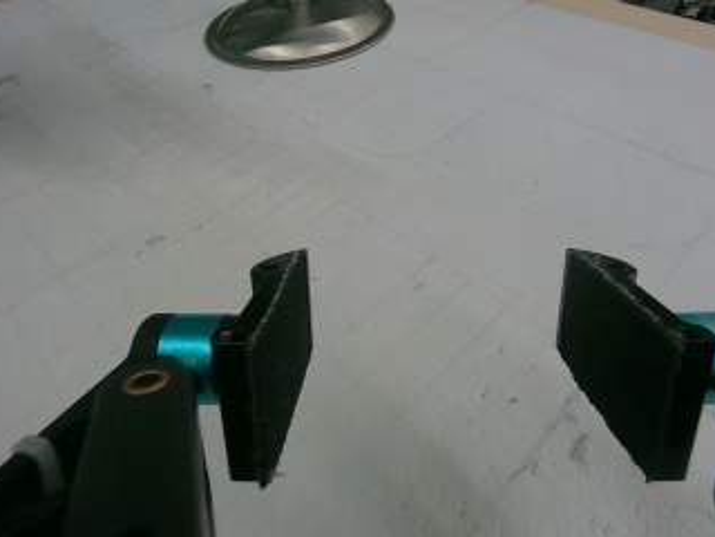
distance from camera to point (x=539, y=278), in cm?
19.5

please estimate depth for point (x=137, y=90)
Report lengths in cm.
33.9

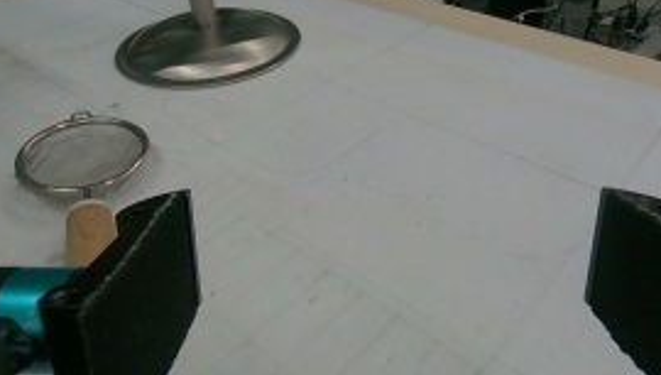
distance from camera to point (x=59, y=158), in cm?
32.0

please estimate depth for point (x=427, y=82)
Report lengths in cm.
37.3

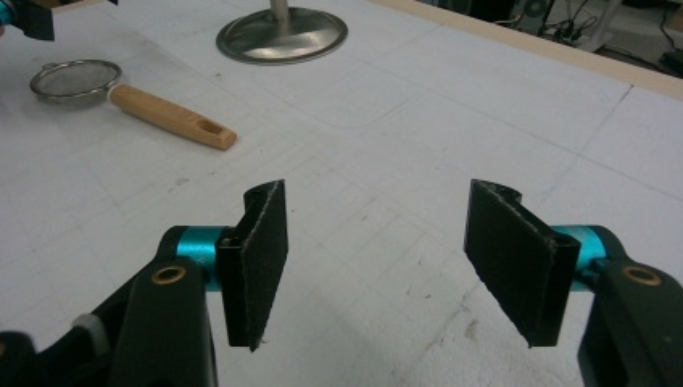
distance from camera to point (x=57, y=336), in cm?
16.9

please estimate depth for point (x=458, y=242)
Report lengths in cm.
19.9

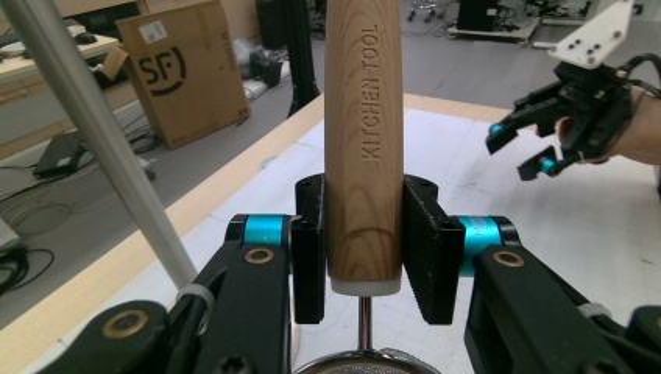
distance from camera to point (x=376, y=59), in cm?
8.7

please estimate depth for point (x=69, y=100)
Report lengths in cm.
16.2

